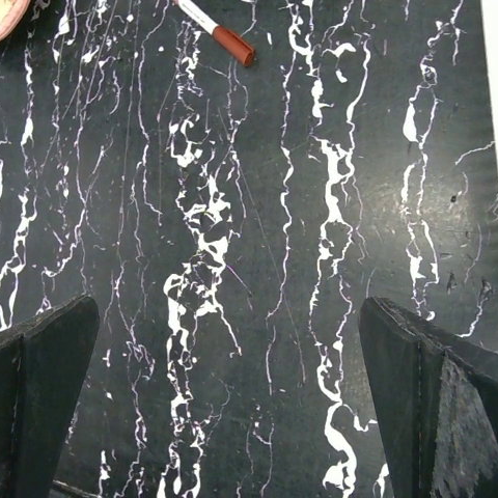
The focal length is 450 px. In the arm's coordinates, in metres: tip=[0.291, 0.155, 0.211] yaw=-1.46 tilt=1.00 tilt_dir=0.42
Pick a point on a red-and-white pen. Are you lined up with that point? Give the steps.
Red-and-white pen: at (227, 38)
Going straight down, the gripper lands at: (348, 288)
Gap right in the image ≈ -0.089 m
Gap up in the image ≈ 0.200 m
Image right, in the arm's axes = (cos(yaw), sin(yaw)) = (cos(-1.46), sin(-1.46)) = (0.111, -0.994)
Image up, in the arm's axes = (-sin(yaw), cos(yaw)) = (0.994, 0.111)
Move = gap right × image right + gap up × image up = -0.089 × (0.111, -0.994) + 0.200 × (0.994, 0.111) = (0.189, 0.111) m
Target = tip + move = (0.291, 0.155) + (0.189, 0.111) = (0.480, 0.266) m
Distance to move = √(0.189² + 0.111²) = 0.219 m
Lined up (within 0.02 m)? 0.219 ≥ 0.02, so no
